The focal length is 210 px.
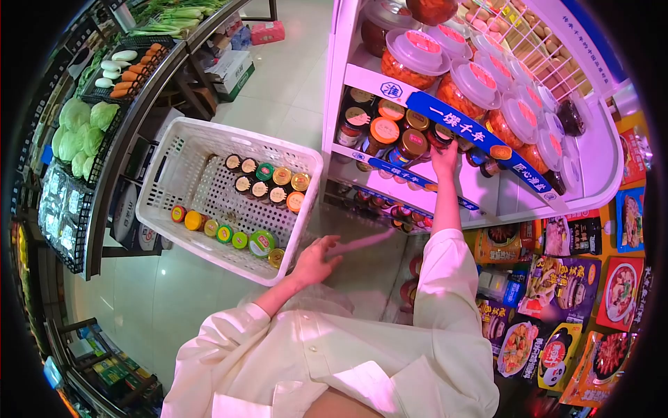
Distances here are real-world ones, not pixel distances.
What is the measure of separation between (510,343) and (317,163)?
0.767m

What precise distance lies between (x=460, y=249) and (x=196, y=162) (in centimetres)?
95.3

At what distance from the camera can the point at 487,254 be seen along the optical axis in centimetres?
64.4

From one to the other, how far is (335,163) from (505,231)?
2.339 ft

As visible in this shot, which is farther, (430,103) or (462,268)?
(462,268)

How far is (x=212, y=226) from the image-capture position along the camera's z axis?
2.304 ft

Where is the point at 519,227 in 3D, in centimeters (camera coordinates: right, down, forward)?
(68.3, 3.2, 56.4)

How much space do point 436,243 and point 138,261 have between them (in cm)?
196.6

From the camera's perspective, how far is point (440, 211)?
406 millimetres

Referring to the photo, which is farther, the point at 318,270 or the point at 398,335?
the point at 318,270

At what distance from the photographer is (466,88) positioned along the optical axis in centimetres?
21.9

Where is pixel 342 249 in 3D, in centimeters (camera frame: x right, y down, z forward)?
(5.3, 18.0, 124.9)

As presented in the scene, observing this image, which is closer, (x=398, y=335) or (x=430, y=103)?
(x=398, y=335)

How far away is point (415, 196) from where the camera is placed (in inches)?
32.29

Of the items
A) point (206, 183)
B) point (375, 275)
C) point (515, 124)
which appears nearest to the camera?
point (515, 124)

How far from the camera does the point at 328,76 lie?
285 mm

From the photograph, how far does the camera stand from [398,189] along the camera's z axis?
0.824 meters

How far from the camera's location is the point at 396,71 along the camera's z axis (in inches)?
9.47

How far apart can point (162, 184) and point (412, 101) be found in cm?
79.4

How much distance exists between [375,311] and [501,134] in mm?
1246

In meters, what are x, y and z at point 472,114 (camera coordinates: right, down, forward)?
(0.212, -0.159, 0.248)

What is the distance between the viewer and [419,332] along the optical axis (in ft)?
0.768

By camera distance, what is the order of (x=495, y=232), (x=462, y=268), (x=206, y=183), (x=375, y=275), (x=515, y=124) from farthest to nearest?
(x=375, y=275)
(x=206, y=183)
(x=495, y=232)
(x=462, y=268)
(x=515, y=124)
